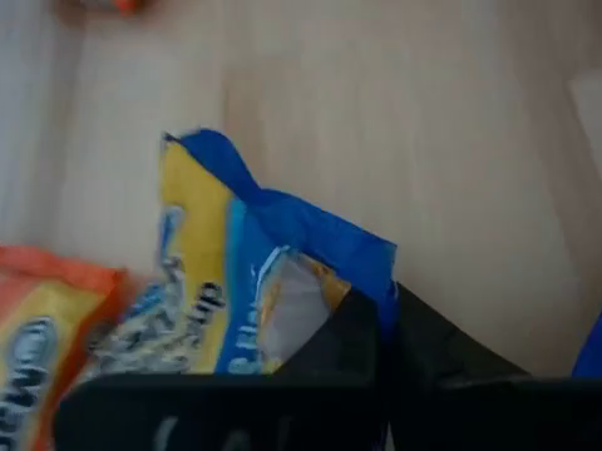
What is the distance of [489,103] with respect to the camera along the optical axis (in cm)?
13.9

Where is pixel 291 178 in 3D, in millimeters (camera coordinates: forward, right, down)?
(170, -3, -19)

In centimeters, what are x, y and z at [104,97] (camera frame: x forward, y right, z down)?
(25.0, -11.4, -7.5)

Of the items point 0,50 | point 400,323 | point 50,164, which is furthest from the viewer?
point 0,50

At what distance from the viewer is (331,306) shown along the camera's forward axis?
103 mm

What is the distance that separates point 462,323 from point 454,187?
0.047 metres

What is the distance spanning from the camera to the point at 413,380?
6.7 centimetres

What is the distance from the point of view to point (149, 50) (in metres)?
0.243

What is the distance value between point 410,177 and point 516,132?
0.039m

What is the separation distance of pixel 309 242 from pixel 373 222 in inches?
1.60

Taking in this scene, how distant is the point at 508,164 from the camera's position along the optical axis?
0.130 metres

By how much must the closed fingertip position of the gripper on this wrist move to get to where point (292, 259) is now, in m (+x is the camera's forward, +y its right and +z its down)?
(0.004, -0.024, -0.011)

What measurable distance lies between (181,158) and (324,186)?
0.056m

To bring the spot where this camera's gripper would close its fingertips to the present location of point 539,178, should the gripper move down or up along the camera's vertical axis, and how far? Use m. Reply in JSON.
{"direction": "up", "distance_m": 0.035}

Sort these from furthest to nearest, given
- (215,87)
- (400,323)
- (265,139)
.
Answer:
1. (215,87)
2. (265,139)
3. (400,323)

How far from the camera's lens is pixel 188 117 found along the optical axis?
211 millimetres

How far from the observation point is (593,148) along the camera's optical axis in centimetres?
11.9

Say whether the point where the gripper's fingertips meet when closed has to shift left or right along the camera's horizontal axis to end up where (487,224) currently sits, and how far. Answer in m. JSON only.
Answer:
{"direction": "right", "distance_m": 0.040}

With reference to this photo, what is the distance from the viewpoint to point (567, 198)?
0.388 feet

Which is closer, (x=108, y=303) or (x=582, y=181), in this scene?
(x=582, y=181)

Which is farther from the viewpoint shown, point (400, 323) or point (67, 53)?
point (67, 53)

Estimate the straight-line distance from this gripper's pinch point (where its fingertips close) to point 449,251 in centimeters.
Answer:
3.9

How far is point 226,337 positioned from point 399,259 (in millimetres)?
63

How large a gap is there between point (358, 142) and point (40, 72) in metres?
0.249

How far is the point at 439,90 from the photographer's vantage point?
0.150 meters

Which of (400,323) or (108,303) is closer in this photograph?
(400,323)

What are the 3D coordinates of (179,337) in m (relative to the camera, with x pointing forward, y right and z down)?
(0.123, -0.035, 0.033)
